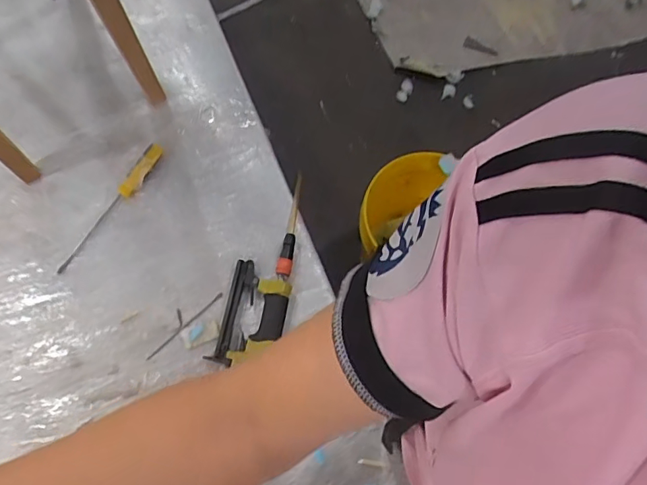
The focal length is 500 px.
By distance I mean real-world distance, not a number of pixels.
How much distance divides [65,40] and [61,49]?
23mm

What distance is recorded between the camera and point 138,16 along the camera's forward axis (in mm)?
1002

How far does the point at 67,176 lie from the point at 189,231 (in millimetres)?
257

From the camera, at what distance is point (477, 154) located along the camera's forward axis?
0.712 ft

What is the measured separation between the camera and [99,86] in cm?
100.9

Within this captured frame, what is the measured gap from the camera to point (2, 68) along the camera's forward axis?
0.991 metres

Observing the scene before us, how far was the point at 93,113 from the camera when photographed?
3.228 feet

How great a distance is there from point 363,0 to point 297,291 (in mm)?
1389

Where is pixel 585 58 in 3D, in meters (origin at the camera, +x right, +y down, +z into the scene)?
(0.932, -0.654, 1.833)

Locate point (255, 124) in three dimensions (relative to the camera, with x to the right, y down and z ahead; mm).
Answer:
(-132, -229, 965)

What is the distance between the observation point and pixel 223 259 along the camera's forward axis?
2.992 feet

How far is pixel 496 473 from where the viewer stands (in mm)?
251

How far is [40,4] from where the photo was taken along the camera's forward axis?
1.032 meters

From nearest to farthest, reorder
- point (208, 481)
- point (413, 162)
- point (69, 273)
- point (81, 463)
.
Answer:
1. point (81, 463)
2. point (208, 481)
3. point (69, 273)
4. point (413, 162)

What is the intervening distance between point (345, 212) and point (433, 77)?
22.48 inches

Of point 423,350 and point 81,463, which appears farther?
point 81,463

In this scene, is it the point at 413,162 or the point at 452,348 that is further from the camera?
the point at 413,162

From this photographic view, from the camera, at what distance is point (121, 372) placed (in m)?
0.816

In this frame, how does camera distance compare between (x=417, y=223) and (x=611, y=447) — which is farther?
(x=417, y=223)

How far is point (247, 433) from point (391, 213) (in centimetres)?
119.3

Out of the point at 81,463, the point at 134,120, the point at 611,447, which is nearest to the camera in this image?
the point at 611,447

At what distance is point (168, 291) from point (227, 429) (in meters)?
0.595

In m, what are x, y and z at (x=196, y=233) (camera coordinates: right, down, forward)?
(-0.236, -0.017, 0.918)
